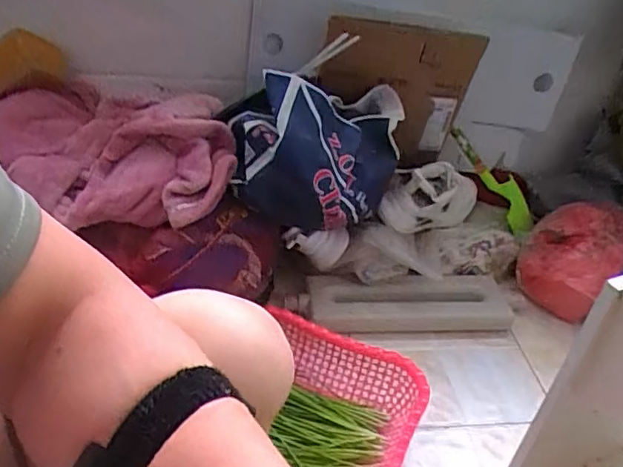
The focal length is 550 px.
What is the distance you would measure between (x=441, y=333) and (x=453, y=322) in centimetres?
2.9

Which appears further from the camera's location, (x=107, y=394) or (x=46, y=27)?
(x=46, y=27)

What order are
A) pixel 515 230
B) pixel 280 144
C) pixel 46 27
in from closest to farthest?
pixel 280 144 < pixel 46 27 < pixel 515 230

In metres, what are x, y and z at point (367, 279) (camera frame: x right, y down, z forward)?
(0.097, 0.079, 0.956)

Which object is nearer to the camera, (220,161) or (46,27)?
(220,161)

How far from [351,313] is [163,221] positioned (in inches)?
13.38

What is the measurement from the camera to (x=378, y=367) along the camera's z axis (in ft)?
2.686

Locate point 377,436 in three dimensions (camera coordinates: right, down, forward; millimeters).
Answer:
(90, 280, 764)

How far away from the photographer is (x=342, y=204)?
32.47 inches

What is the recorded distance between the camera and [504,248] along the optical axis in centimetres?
100.9

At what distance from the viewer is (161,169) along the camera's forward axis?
801mm

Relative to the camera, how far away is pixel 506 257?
3.320 ft

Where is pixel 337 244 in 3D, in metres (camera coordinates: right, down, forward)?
(0.043, 0.018, 0.925)

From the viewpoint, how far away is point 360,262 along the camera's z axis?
36.83 inches

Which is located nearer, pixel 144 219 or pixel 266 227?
pixel 144 219

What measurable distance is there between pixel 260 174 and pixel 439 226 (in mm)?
370

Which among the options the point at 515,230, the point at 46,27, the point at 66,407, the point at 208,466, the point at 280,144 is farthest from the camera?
the point at 515,230

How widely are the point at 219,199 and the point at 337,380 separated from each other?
32.7 centimetres

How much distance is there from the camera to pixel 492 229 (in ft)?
3.303

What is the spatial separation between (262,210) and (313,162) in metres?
0.133

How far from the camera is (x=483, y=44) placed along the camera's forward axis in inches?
32.51

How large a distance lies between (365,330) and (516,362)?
260mm

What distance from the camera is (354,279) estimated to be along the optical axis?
964 millimetres
